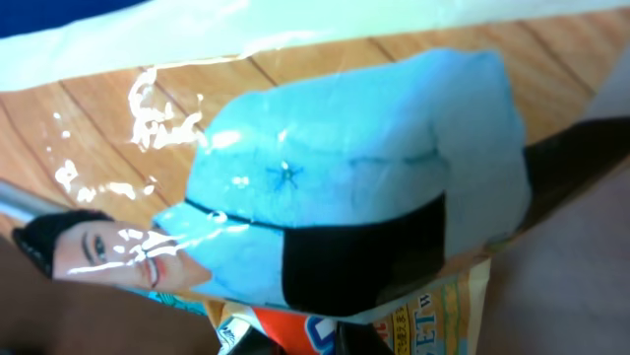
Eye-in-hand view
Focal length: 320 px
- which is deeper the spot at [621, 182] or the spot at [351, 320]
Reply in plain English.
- The spot at [621, 182] is the more distant one.
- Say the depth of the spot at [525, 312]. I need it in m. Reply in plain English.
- Estimated at 0.223m.
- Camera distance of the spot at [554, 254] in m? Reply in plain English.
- Estimated at 0.226m.
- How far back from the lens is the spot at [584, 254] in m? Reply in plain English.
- Its depth is about 0.218m.
